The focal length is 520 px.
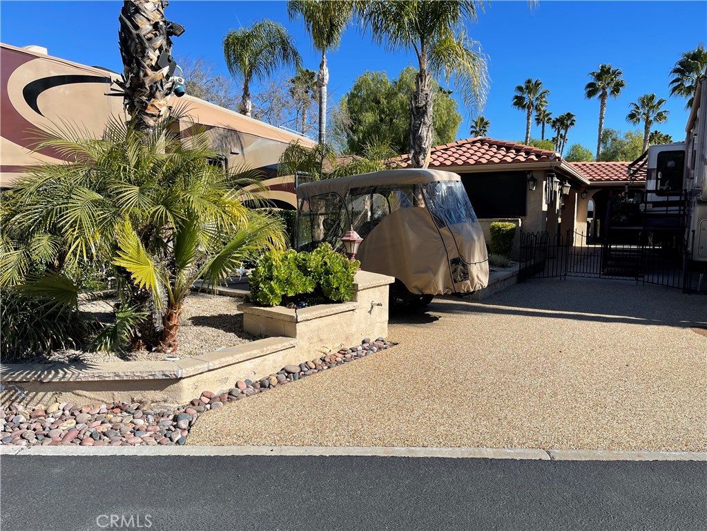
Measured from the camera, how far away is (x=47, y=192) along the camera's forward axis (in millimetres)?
4910

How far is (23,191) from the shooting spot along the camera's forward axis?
5.08m

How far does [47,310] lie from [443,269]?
4.99 meters

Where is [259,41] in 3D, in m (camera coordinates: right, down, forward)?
(-3.57, -8.46, 19.58)

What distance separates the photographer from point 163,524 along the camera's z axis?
291 cm

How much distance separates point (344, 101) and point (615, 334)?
1165 inches

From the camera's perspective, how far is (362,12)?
12.4m

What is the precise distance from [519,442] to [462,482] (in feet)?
2.67

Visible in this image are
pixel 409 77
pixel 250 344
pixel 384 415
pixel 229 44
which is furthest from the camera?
pixel 409 77

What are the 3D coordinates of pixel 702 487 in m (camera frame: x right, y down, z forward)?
(2.25, 1.43, 3.34)

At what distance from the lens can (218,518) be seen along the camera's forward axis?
296 centimetres

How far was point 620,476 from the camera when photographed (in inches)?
137

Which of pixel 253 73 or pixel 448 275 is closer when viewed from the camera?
pixel 448 275

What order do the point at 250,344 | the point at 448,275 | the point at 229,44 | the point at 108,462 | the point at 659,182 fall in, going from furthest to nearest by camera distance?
the point at 229,44 → the point at 659,182 → the point at 448,275 → the point at 250,344 → the point at 108,462

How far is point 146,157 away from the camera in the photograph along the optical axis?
5.15 metres

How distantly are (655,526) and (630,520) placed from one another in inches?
4.9

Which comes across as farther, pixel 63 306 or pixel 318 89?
pixel 318 89

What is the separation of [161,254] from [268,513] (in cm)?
315

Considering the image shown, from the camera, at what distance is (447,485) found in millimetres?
3342

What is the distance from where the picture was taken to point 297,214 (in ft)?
31.7

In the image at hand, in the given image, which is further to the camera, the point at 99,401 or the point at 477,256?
the point at 477,256

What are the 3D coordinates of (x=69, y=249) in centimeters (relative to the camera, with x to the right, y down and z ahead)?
(-284, -16, 516)

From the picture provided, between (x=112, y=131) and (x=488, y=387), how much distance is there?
187 inches
